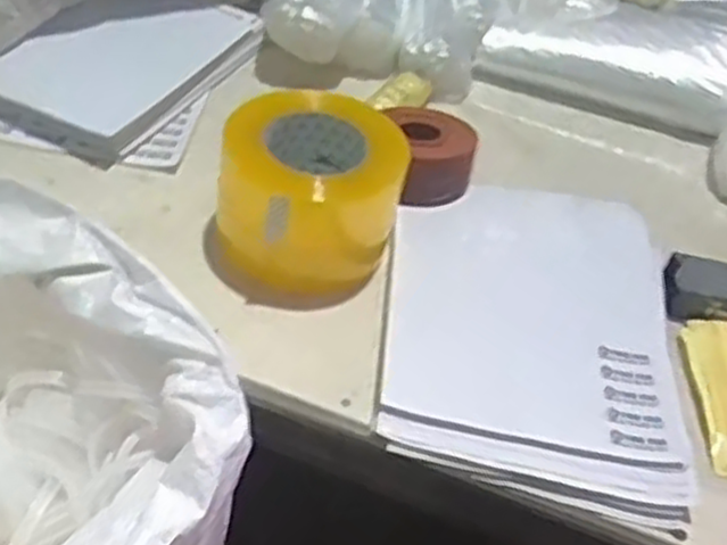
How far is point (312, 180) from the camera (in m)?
0.613
